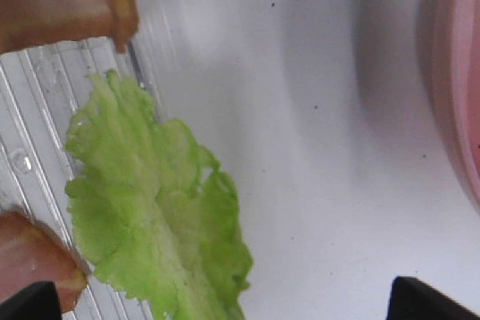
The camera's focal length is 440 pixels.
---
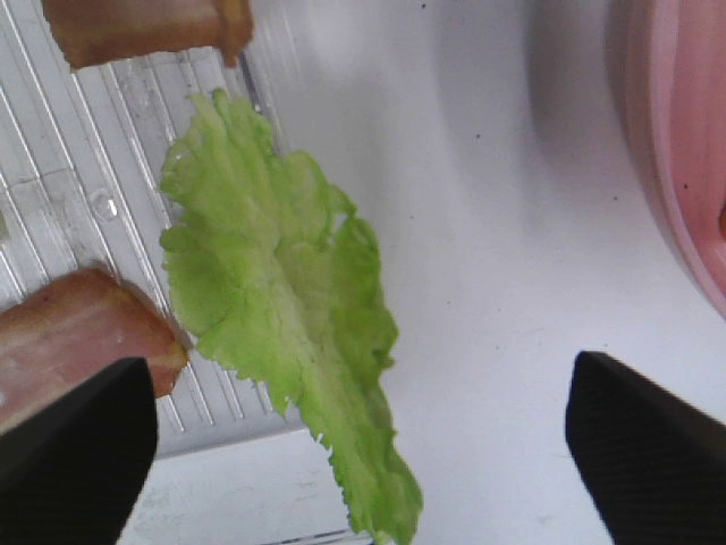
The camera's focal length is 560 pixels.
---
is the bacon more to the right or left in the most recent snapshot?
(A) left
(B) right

(A)

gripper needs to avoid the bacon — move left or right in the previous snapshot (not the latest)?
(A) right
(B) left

(A)

